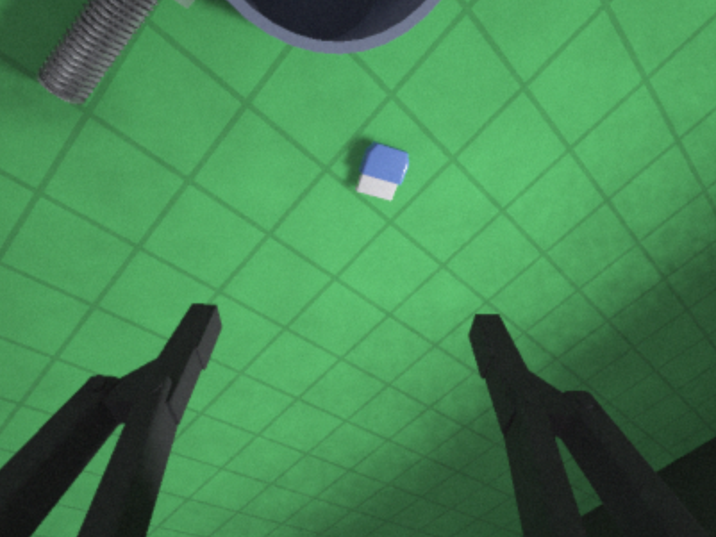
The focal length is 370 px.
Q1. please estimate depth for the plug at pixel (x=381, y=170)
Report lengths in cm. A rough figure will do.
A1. 22 centimeters, roughly.

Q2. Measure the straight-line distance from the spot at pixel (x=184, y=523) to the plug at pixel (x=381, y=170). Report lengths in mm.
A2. About 424 millimeters.

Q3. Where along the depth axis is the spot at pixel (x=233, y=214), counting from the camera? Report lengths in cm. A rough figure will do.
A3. Roughly 23 centimeters from the viewpoint.

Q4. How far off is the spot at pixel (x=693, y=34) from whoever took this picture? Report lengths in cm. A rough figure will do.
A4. Roughly 21 centimeters.

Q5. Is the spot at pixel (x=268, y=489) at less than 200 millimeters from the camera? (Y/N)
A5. N.

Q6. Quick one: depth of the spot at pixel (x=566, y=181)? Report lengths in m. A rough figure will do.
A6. Roughly 0.25 meters.

